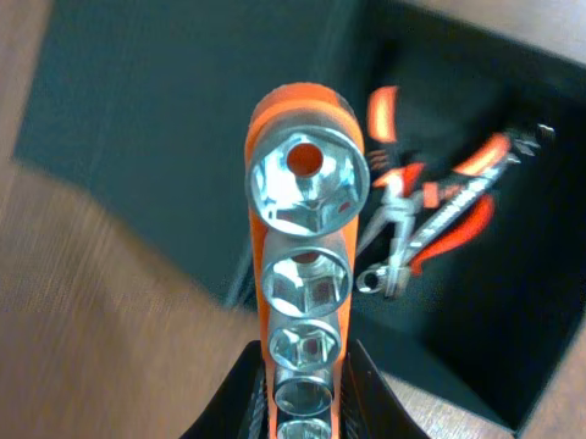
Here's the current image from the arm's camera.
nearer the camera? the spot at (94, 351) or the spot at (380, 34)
the spot at (380, 34)

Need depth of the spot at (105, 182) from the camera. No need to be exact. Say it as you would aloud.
thirty-three centimetres

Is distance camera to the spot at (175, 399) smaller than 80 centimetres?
yes

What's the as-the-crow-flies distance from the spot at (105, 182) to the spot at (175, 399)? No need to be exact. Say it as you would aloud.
twenty centimetres

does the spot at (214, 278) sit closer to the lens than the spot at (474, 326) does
yes

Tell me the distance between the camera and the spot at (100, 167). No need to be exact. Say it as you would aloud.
thirty-three centimetres

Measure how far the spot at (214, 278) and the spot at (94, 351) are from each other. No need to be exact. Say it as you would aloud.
nineteen centimetres

